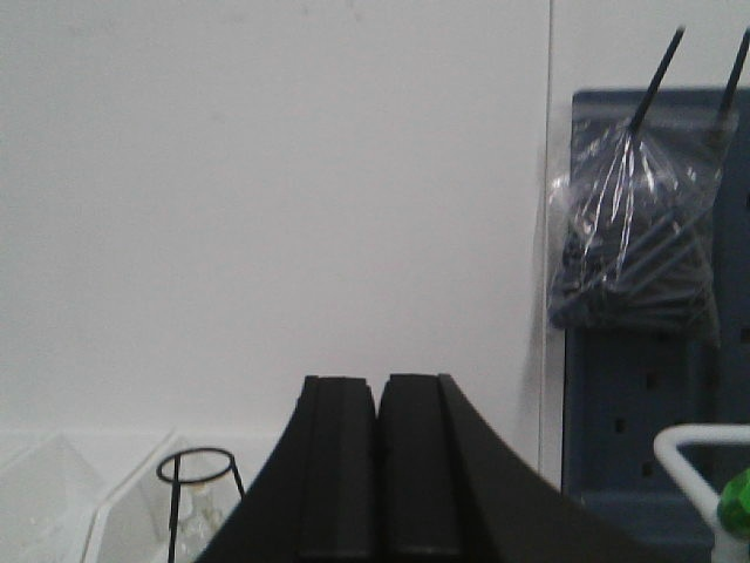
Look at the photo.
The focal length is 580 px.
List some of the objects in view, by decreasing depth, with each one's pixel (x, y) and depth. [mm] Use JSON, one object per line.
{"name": "dark blue metal panel", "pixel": [621, 388], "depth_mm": 682}
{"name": "clear plastic bag", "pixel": [636, 250], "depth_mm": 617}
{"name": "black metal ring stand", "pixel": [176, 483], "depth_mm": 586}
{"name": "green ball", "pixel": [734, 503], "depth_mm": 379}

